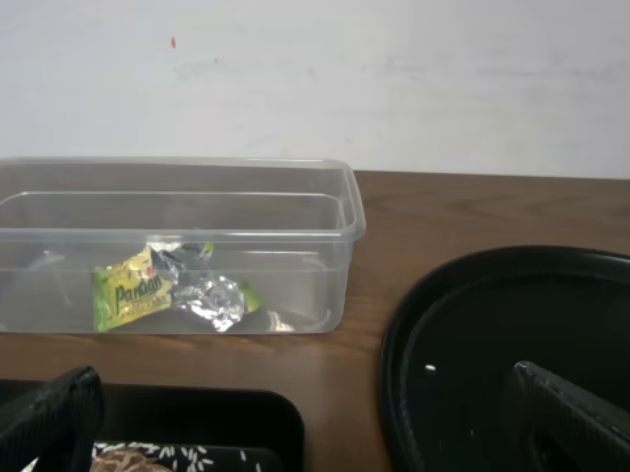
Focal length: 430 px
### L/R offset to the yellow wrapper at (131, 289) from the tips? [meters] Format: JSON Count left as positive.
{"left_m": 0.123}

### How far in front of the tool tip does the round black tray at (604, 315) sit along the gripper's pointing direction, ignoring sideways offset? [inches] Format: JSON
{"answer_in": 8.6}

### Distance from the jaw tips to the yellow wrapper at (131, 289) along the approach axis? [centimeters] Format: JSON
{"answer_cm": 18.5}

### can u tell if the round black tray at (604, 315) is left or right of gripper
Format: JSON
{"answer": "right"}

